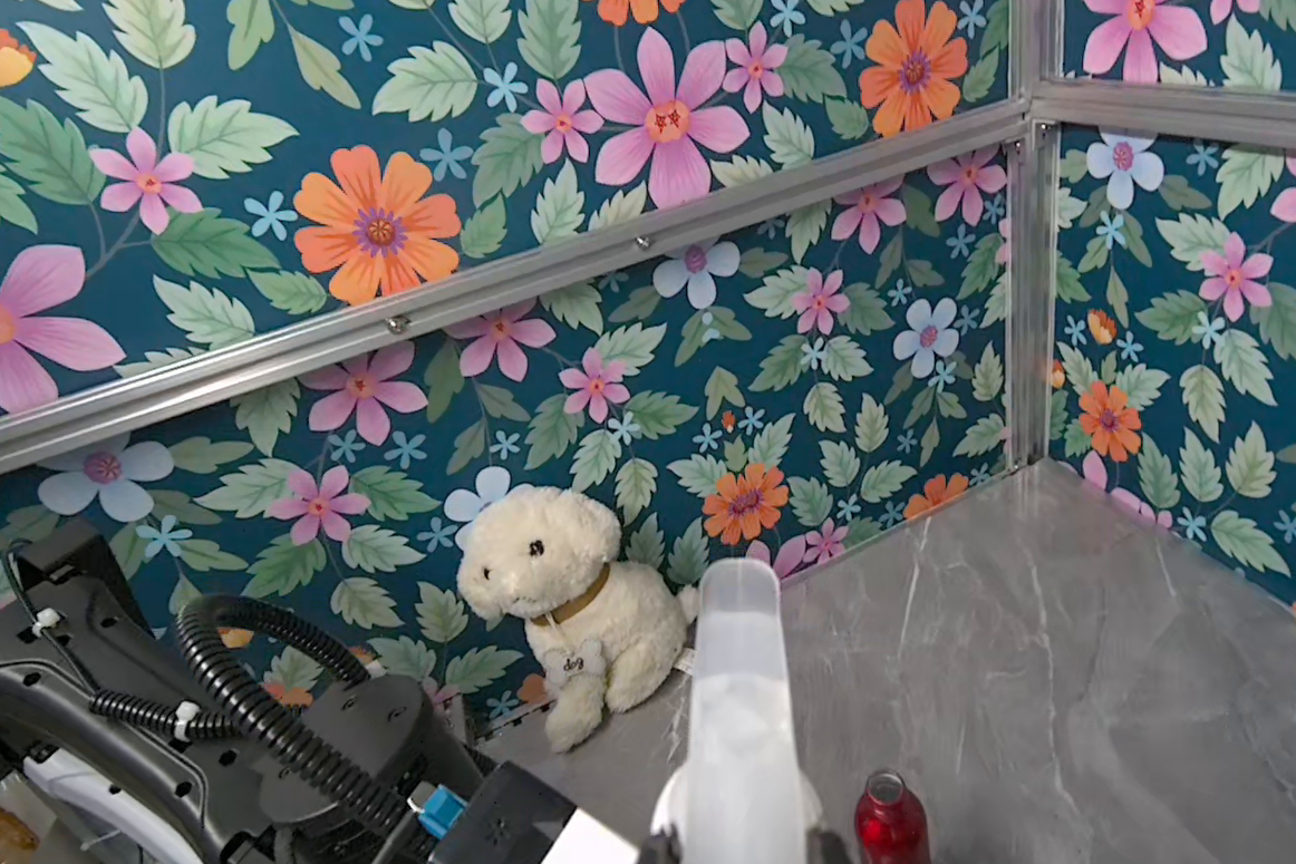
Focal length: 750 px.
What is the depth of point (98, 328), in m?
0.542
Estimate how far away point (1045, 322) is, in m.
0.851
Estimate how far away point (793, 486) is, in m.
0.851
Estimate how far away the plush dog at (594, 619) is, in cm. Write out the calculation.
Actual size ≈ 22.2 cm
Endpoints: (517, 489), (642, 700)
Apparent size = √((642 - 517)² + (700 - 489)²) = 245 px
Distance = focal length × actual size / apparent size = 750 × 22.2 / 245 = 68.0 cm
